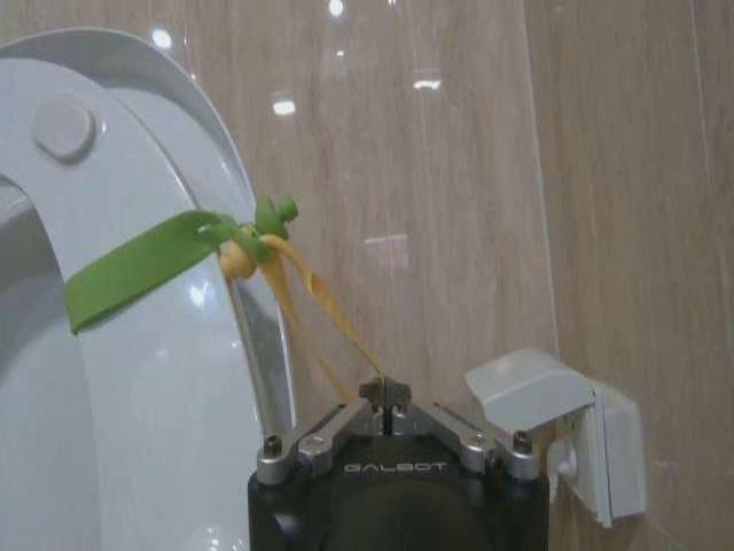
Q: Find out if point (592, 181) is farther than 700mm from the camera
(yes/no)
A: no
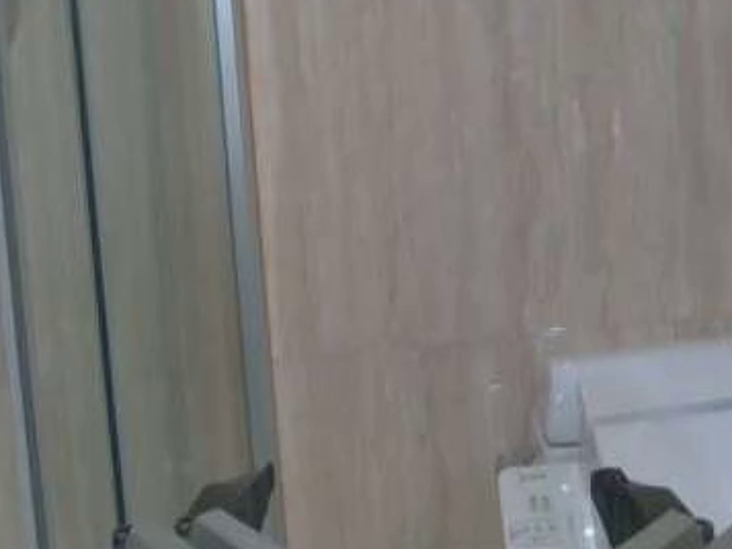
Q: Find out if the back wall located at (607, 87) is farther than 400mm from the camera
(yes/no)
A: yes
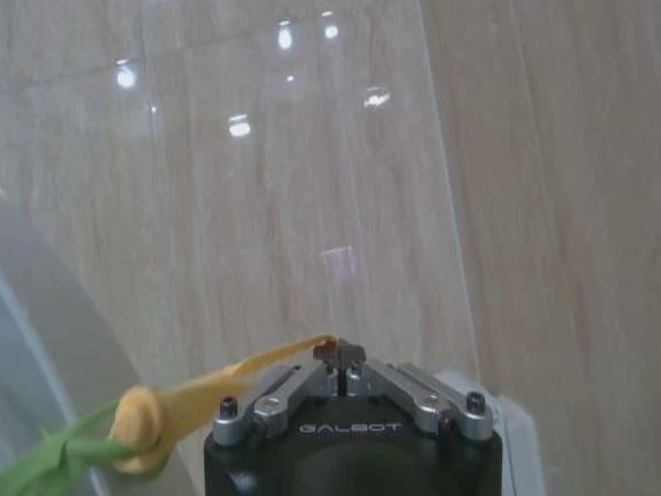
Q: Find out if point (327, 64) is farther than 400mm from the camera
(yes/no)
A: yes
